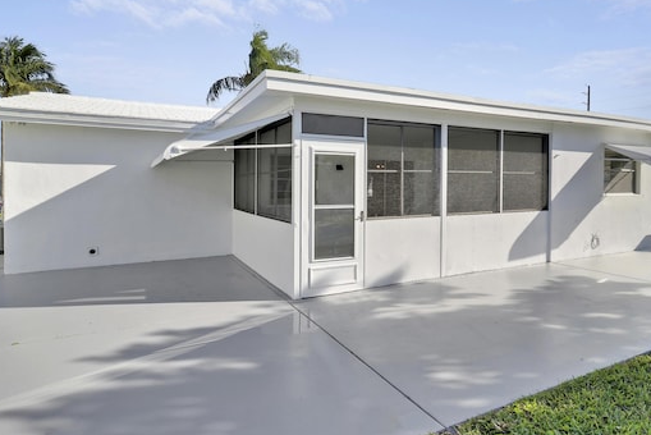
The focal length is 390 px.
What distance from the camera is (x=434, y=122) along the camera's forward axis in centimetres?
665

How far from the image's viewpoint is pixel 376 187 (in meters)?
6.33

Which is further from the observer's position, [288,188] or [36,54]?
[36,54]

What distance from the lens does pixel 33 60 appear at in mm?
18060

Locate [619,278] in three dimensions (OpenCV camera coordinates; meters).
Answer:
(5.20, 1.06, 6.91)

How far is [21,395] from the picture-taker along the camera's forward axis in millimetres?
3282

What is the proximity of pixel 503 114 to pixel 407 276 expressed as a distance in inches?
134

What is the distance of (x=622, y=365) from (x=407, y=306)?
2470mm

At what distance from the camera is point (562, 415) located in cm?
286

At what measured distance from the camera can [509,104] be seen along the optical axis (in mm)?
6937

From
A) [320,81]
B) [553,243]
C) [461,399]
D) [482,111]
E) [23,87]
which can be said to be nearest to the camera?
[461,399]

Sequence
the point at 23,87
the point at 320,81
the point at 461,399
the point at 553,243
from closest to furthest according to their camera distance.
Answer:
the point at 461,399
the point at 320,81
the point at 553,243
the point at 23,87

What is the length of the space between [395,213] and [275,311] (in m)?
2.57

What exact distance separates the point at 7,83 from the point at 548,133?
21.7m

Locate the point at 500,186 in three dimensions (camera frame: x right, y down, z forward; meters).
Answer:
(3.43, -0.63, 7.57)

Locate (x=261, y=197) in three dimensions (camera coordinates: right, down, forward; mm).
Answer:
(-1202, -391, 7392)

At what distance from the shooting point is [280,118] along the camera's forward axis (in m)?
5.83

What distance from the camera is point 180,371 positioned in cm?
367

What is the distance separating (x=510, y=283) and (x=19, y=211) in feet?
29.9

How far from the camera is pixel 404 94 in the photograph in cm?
591

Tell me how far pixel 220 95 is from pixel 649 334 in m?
20.5

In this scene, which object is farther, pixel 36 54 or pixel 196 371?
pixel 36 54

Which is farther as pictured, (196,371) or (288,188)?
(288,188)
